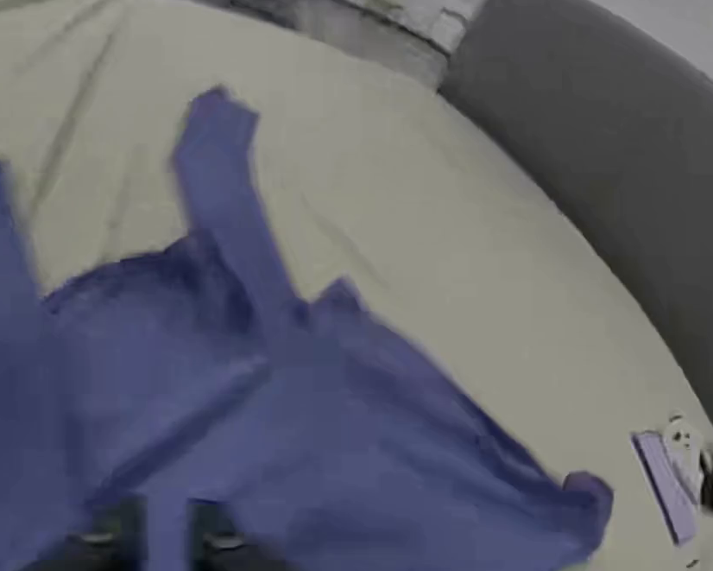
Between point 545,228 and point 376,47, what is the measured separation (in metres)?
4.843

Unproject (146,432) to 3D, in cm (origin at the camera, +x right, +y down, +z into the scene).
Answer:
(-8.4, 6.2, 18.5)

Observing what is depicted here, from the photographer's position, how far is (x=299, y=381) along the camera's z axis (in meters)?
0.268

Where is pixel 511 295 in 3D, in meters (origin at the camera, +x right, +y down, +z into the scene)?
(0.219, 0.013, 0.684)

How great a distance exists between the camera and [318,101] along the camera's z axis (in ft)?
2.890

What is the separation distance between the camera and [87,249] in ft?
1.112

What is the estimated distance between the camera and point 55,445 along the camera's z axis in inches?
6.21

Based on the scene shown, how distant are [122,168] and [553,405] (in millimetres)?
538

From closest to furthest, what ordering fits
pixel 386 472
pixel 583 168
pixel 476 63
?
pixel 386 472 < pixel 583 168 < pixel 476 63

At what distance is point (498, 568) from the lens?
0.243 meters

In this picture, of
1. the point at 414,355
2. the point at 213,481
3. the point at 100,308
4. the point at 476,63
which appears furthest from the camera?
the point at 476,63

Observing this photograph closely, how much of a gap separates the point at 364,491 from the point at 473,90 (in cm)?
150.5

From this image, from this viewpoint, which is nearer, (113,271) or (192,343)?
(192,343)

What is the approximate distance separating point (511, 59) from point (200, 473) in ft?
4.977

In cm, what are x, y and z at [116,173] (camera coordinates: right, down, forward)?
(-22.7, -11.2, 42.6)

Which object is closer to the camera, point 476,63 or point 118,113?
point 118,113

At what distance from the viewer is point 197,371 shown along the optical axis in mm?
234

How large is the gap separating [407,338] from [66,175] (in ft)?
1.156

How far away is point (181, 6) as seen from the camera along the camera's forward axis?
103.1 cm

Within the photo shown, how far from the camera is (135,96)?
559 millimetres

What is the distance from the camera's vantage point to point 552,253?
3.063 ft

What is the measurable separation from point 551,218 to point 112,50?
0.977 m

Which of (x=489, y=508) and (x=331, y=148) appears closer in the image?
(x=489, y=508)
